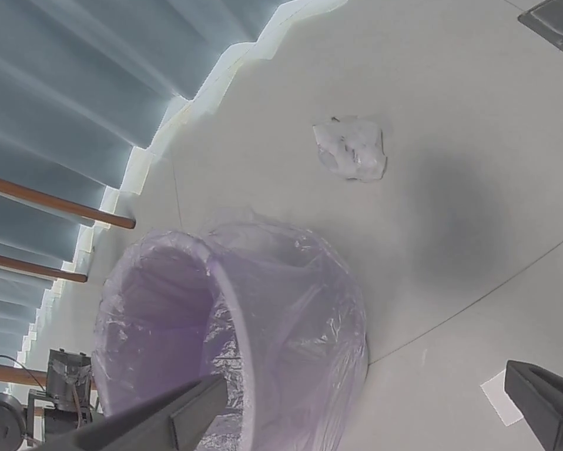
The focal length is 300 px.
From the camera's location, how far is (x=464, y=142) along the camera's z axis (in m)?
0.355

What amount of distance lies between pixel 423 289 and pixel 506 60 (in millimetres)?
376

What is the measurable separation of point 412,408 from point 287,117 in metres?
0.535

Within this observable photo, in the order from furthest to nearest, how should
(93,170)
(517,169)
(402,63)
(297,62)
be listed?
1. (93,170)
2. (297,62)
3. (402,63)
4. (517,169)

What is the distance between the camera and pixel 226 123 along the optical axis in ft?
2.320

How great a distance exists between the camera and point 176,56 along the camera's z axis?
27.65 inches

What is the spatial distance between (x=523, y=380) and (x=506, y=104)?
0.419m

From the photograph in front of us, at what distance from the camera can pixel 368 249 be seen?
0.402 metres

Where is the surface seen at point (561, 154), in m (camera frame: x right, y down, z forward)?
(0.341, -0.094, 0.266)

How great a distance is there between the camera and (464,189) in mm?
339

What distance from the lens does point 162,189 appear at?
79.3 centimetres

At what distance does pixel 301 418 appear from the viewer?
0.646ft

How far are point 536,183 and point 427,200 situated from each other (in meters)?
0.145

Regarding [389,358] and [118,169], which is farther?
[118,169]

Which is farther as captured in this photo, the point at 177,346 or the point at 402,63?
the point at 402,63

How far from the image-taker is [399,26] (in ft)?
1.606

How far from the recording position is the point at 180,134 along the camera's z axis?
82.6cm

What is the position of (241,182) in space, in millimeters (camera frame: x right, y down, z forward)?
(-80, -83, 606)

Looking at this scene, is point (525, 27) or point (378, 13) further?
point (378, 13)

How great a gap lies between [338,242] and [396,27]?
1.415 ft

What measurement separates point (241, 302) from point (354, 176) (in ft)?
0.933

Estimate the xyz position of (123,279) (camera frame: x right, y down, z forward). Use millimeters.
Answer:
(-160, 52, 300)

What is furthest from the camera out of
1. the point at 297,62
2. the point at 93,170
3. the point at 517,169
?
the point at 93,170
